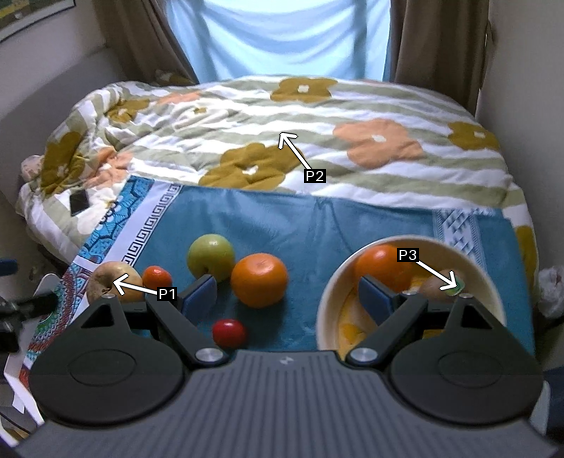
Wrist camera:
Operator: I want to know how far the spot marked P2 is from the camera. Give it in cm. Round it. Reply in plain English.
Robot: Its depth is about 80 centimetres.
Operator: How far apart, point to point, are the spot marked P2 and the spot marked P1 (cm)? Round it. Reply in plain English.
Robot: roughly 68 centimetres
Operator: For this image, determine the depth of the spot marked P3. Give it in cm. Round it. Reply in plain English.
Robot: I'd estimate 21 centimetres.
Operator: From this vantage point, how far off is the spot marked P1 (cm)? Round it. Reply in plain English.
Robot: Roughly 23 centimetres.
